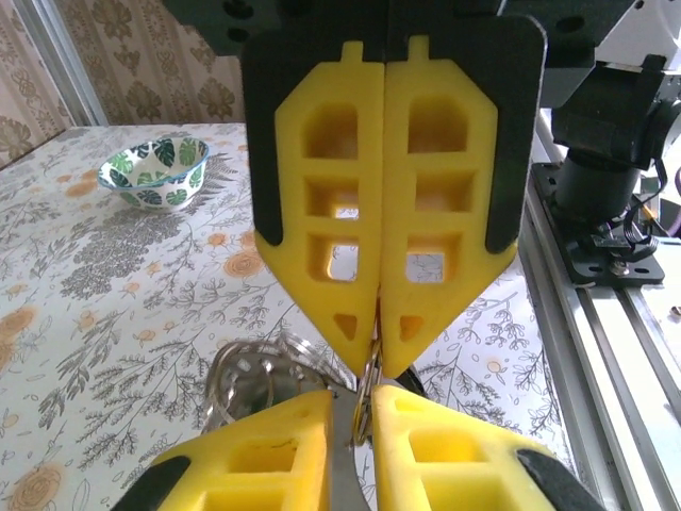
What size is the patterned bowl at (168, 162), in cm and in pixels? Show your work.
Actual size ≈ 11.4 cm
Edge pixels: (98, 174), (203, 174)
Size in the image = 203 − 98 = 105 px
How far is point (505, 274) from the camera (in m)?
0.357
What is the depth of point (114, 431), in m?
0.272
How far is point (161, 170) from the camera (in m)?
0.514
